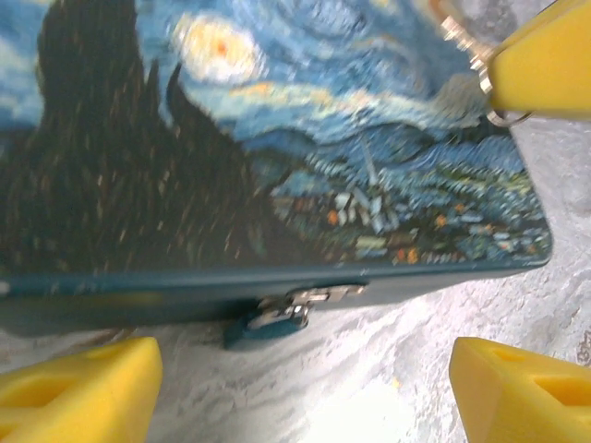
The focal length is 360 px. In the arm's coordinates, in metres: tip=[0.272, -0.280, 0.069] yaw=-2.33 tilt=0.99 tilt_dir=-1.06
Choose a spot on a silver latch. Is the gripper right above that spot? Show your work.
Silver latch: pixel (313, 295)
Spot straight below the gripper: (247, 373)
Error right in the image ≈ -0.002 m
Error up in the image ≈ 0.013 m
Image right, in the arm's axes = (cos(yaw), sin(yaw)) = (cos(-2.33), sin(-2.33)) = (-0.688, -0.725)
Image up, in the arm's axes = (-sin(yaw), cos(yaw)) = (0.725, -0.688)
Move = error right × image right + error up × image up = -0.002 × (-0.688, -0.725) + 0.013 × (0.725, -0.688) = (0.011, -0.007) m
New position = tip + move = (0.272, -0.280) + (0.011, -0.007) = (0.283, -0.287) m
Distance to move = √(0.011² + (-0.007)²) = 0.013 m
Lined up (within 0.02 m)? 0.013 < 0.02, so yes
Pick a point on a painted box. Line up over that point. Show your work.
Painted box: pixel (278, 138)
Spot straight below the gripper: (247, 373)
Error right in the image ≈ -0.018 m (as if seen from straight overhead; perspective puts the point's pixel right of the landing spot)
Error up in the image ≈ 0.048 m
Image right, in the arm's axes = (cos(yaw), sin(yaw)) = (cos(-2.33), sin(-2.33)) = (-0.688, -0.725)
Image up, in the arm's axes = (-sin(yaw), cos(yaw)) = (0.725, -0.688)
Move = error right × image right + error up × image up = -0.018 × (-0.688, -0.725) + 0.048 × (0.725, -0.688) = (0.047, -0.020) m
New position = tip + move = (0.272, -0.280) + (0.047, -0.020) = (0.319, -0.300) m
Distance to move = √(0.047² + (-0.020)²) = 0.051 m
Lined up before the move (within 0.02 m)? 0.051 ≥ 0.02, so no
